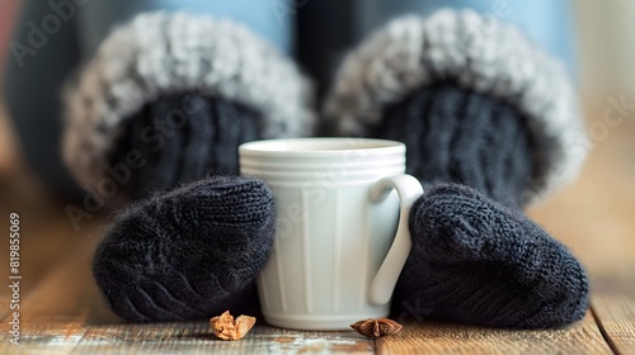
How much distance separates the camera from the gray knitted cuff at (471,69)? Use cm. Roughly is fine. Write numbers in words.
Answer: eighty-one centimetres
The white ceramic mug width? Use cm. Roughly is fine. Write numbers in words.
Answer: seven centimetres
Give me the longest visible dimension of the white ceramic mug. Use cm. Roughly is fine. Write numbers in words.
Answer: ten centimetres
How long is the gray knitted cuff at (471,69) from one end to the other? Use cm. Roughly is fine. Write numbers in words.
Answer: fourteen centimetres
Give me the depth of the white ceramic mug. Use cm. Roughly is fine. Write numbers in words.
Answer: seventy centimetres
